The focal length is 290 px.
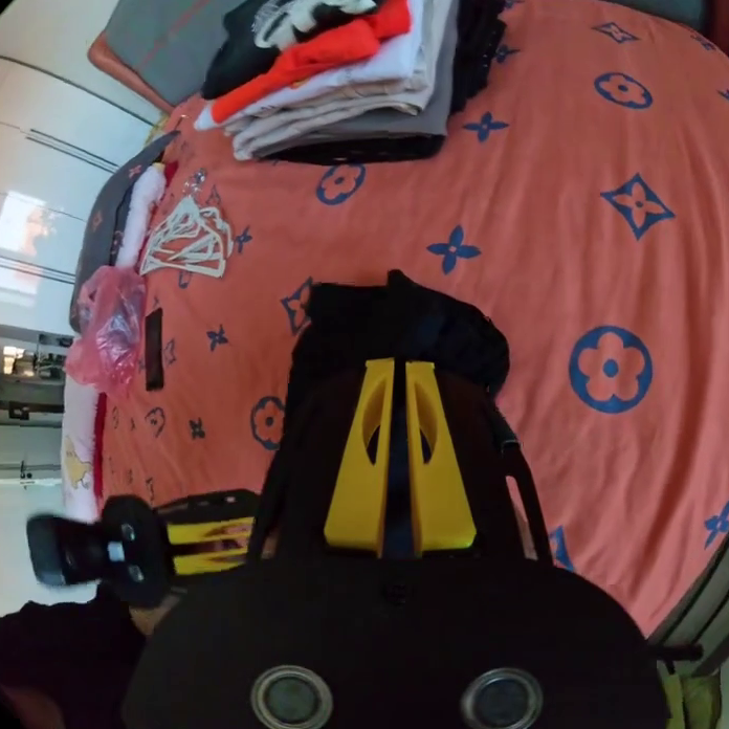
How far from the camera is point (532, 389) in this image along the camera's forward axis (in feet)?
0.77

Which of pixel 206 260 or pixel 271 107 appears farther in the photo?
pixel 206 260

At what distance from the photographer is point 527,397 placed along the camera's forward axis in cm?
23.7

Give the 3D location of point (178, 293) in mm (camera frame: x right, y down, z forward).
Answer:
(-411, -151, 569)

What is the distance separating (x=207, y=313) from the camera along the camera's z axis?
49.6 centimetres

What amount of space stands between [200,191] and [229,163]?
0.11 metres

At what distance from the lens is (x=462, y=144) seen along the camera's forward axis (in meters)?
0.28

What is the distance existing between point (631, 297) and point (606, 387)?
85 mm

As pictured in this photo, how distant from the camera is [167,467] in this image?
551 millimetres

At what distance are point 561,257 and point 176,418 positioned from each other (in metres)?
0.68

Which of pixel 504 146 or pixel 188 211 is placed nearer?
pixel 504 146

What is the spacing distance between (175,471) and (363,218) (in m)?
0.60

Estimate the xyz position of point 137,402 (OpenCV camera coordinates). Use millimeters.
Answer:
(-611, 103, 660)

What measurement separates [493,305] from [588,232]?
4.83 inches

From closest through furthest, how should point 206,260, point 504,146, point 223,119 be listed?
point 504,146 < point 223,119 < point 206,260

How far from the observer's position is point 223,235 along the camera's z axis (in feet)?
1.59

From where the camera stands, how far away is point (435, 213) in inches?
11.61

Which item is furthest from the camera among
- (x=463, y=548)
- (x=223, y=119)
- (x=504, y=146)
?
(x=223, y=119)

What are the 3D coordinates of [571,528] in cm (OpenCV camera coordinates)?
(18.4, 15.1, 20.0)

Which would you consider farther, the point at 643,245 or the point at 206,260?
the point at 206,260

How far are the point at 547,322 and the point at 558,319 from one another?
0.01 meters

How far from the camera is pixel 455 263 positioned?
28.0 cm

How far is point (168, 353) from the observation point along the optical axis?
0.58 m
